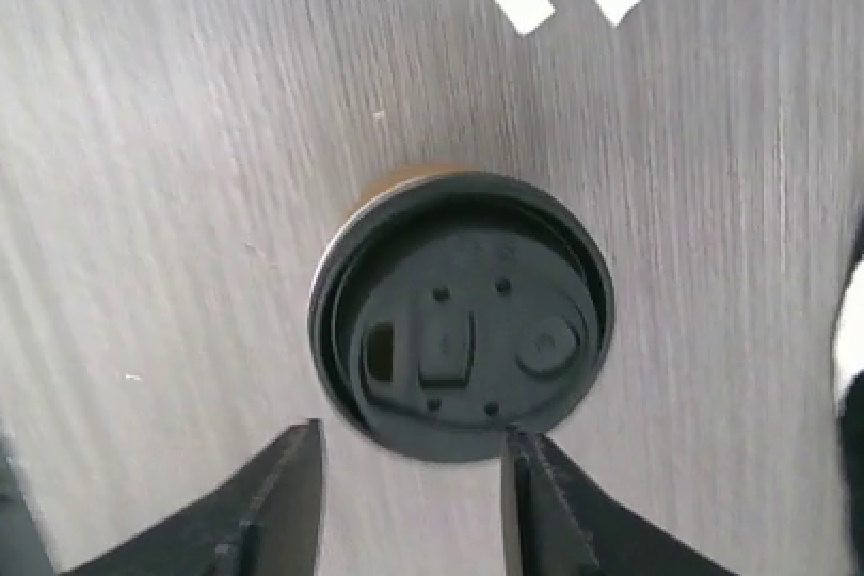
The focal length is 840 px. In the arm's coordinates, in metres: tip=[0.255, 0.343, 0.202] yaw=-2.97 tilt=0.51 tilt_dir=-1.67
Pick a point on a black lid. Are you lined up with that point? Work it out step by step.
Black lid: at (464, 291)
Where the gripper would land: (377, 299)
Error right in the picture ≈ 0.024 m
Error up in the picture ≈ 0.001 m
Picture right, in the arm's axes = (cos(yaw), sin(yaw)) = (cos(-2.97), sin(-2.97)) = (-0.985, -0.171)
Picture up, in the arm's axes = (-sin(yaw), cos(yaw)) = (0.171, -0.985)
Move = error right · picture right + error up · picture up = 0.024 · (-0.985, -0.171) + 0.001 · (0.171, -0.985) = (-0.023, -0.005) m
Goal = tip + move = (0.255, 0.343) + (-0.023, -0.005) = (0.232, 0.338) m
Length of the move = √((-0.023)² + (-0.005)²) = 0.024 m
Lined up (within 0.02 m)? 0.024 ≥ 0.02, so no
